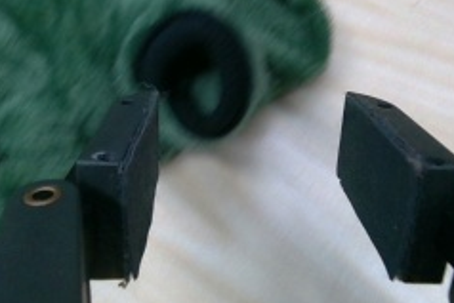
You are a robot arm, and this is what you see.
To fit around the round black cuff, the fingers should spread 4.1 cm.
